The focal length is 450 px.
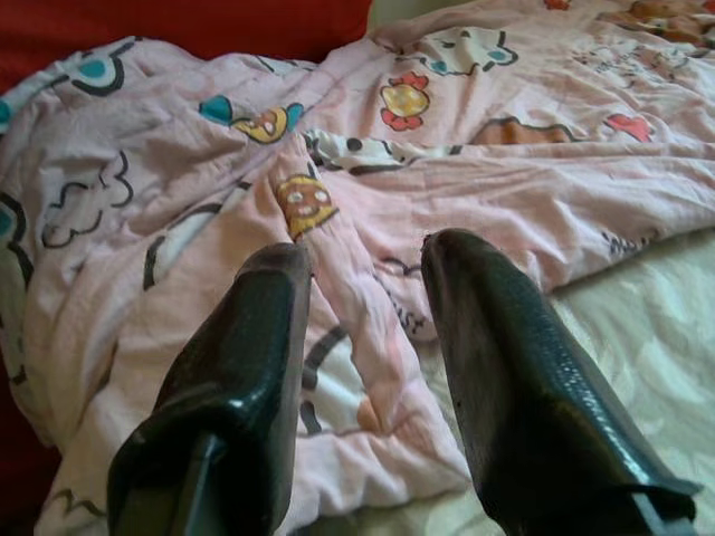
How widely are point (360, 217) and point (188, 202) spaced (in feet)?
0.61

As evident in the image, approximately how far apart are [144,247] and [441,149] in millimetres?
338

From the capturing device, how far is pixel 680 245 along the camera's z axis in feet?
1.44

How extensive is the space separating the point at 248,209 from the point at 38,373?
0.25 metres

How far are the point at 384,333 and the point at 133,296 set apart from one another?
0.23 meters

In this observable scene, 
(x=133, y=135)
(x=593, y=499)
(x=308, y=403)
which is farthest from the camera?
(x=133, y=135)

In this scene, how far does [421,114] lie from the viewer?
0.60 metres

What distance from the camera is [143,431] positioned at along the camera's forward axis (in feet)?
0.20

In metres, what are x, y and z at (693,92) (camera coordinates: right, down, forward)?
(0.475, -0.238, 0.610)

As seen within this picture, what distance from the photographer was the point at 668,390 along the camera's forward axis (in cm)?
33.6

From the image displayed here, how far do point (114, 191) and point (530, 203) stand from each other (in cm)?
40.3

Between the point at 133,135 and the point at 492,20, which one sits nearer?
the point at 133,135

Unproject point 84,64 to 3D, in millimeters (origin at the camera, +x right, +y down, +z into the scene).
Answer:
(-290, -216, 481)

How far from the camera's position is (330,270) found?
0.32 metres

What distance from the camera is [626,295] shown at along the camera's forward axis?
0.40 metres

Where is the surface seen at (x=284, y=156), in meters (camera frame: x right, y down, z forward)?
(-0.066, -0.104, 0.434)

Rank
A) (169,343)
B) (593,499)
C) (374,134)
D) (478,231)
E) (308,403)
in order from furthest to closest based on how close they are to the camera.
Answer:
1. (374,134)
2. (478,231)
3. (169,343)
4. (308,403)
5. (593,499)

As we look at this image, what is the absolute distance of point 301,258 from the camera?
3.68 inches

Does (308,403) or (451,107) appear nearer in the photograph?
(308,403)

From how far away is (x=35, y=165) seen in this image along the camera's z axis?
44.1 cm

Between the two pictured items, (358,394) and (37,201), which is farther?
(37,201)

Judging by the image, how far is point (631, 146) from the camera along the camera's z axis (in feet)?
1.59

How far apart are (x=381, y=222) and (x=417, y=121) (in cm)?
24.5
